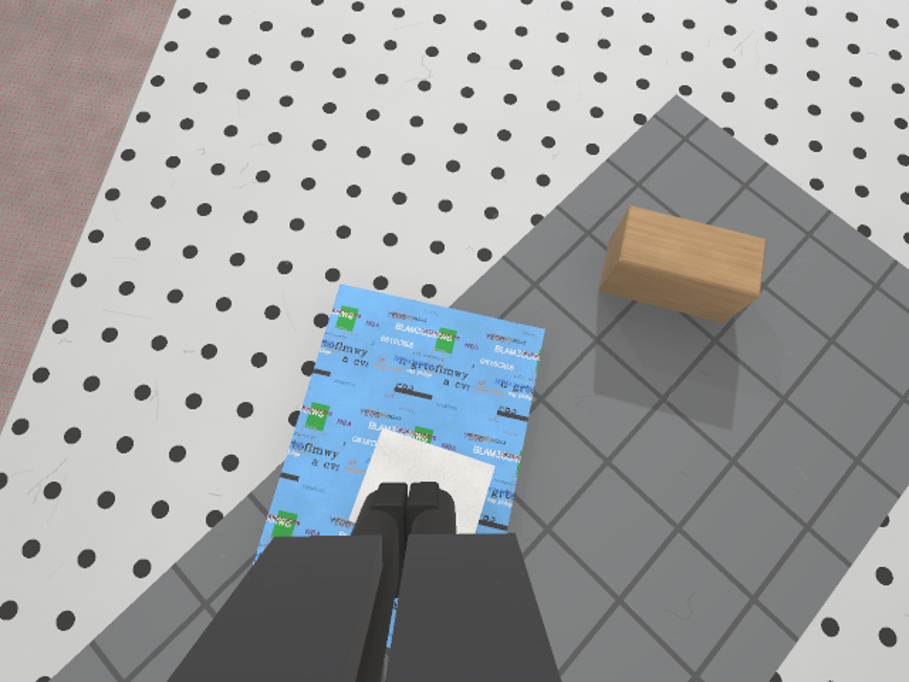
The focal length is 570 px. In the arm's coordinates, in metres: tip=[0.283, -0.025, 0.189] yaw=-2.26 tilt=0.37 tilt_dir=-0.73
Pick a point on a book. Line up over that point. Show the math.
Book: at (411, 392)
Going straight down, the gripper lands at: (420, 523)
Offset right in the image ≈ -0.007 m
Offset up in the image ≈ 0.073 m
Image right, in the arm's axes = (cos(yaw), sin(yaw)) = (cos(-2.26), sin(-2.26)) = (-0.636, -0.772)
Image up, in the arm's axes = (-sin(yaw), cos(yaw)) = (0.772, -0.636)
Move = offset right · image right + offset up · image up = -0.007 · (-0.636, -0.772) + 0.073 · (0.772, -0.636) = (0.061, -0.041) m
Goal = tip + move = (0.283, -0.025) + (0.061, -0.041) = (0.344, -0.066) m
Length of the move = √(0.061² + (-0.041)²) = 0.073 m
Lined up already (within 0.02 m)? 0.073 ≥ 0.02, so no
